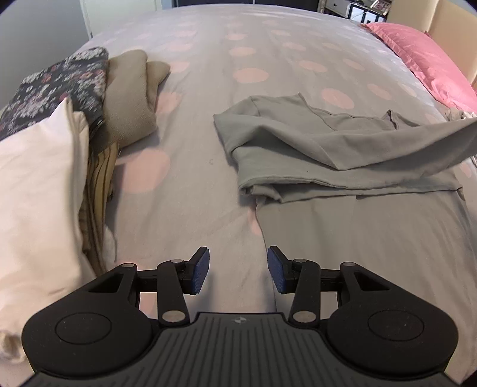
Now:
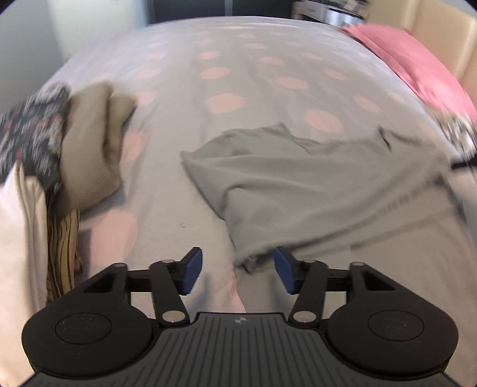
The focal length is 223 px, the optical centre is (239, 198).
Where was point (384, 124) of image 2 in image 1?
[393, 109]
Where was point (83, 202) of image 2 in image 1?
[123, 137]
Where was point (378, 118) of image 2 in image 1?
[388, 104]
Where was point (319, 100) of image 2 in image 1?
[334, 82]
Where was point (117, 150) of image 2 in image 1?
[154, 103]
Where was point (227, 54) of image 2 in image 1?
[254, 37]
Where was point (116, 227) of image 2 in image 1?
[150, 162]
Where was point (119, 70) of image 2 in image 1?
[150, 44]
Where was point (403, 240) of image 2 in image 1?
[403, 202]
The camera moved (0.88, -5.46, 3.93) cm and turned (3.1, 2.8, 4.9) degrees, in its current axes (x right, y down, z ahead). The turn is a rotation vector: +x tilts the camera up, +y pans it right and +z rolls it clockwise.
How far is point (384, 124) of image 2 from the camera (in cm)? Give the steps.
In image 1: (393, 109)
Lens distortion: too large to triangulate
Depth by eye ≈ 37.9 cm
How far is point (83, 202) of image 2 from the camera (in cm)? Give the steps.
In image 1: (123, 137)
Lens distortion: too large to triangulate
Depth by eye ≈ 21.0 cm
